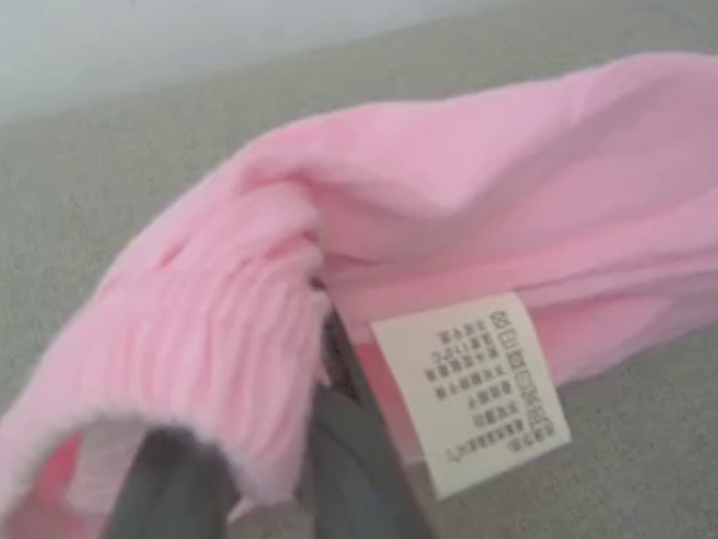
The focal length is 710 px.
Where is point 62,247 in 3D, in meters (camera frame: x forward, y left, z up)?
(0.335, 0.145, 0.010)

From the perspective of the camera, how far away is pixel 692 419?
30.5cm

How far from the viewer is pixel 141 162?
38.1 centimetres

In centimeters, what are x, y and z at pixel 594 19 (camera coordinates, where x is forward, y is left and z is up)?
(51.1, -17.1, 18.2)

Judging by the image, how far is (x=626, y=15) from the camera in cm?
52.0

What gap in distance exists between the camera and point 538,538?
27.1 centimetres

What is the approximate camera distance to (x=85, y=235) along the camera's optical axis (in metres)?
0.34

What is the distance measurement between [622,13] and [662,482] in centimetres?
36.4

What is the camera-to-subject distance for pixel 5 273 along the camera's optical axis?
32.3 cm

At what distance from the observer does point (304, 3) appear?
571mm

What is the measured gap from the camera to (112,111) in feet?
1.36

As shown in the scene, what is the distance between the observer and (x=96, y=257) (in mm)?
332

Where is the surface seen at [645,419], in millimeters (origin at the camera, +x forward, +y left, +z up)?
(302, -115, -59)
